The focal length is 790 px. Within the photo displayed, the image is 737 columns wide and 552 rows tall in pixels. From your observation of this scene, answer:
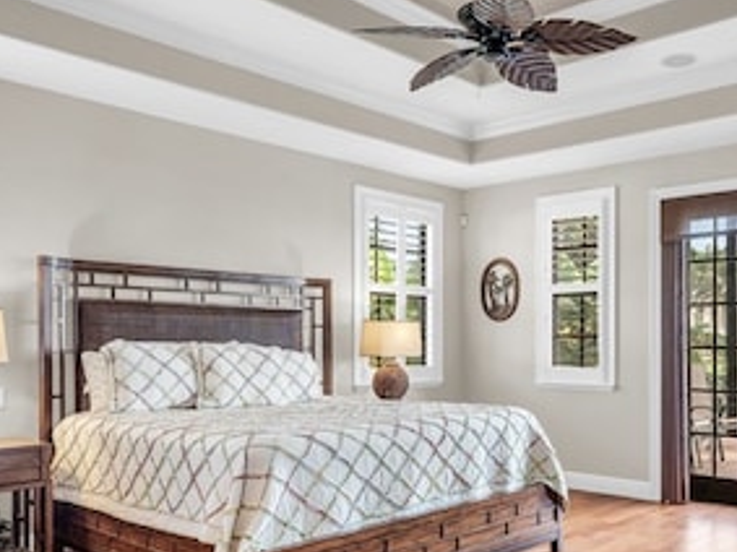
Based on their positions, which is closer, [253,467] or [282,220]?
[253,467]

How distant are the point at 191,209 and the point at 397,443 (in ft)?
8.48

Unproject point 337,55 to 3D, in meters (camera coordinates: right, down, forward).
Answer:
(-0.15, -1.31, 4.97)

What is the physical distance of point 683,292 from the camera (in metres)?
5.62

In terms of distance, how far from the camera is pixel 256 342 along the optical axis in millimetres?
5521

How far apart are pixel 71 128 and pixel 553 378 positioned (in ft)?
12.7

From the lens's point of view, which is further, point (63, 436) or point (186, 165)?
point (186, 165)

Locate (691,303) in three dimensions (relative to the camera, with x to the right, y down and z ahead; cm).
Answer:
(246, 20, 570)

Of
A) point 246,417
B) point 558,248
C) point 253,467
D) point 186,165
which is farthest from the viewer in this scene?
point 558,248

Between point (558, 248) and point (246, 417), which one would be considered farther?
point (558, 248)

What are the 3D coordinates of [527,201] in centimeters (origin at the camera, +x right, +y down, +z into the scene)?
(137, -62, 667)

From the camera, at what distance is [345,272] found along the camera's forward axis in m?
6.21

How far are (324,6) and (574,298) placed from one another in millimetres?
3067

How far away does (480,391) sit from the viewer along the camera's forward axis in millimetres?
6973

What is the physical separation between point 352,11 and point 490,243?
9.22 ft

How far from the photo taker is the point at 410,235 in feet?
22.2

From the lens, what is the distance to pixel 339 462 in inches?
129

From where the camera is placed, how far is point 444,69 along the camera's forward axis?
3.94 metres

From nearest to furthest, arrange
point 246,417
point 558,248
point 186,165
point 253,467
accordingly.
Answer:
point 253,467 < point 246,417 < point 186,165 < point 558,248

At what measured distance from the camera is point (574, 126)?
5.68 metres

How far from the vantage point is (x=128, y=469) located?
381 centimetres

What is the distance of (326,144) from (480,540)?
3126 mm

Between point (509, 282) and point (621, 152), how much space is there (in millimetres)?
1537
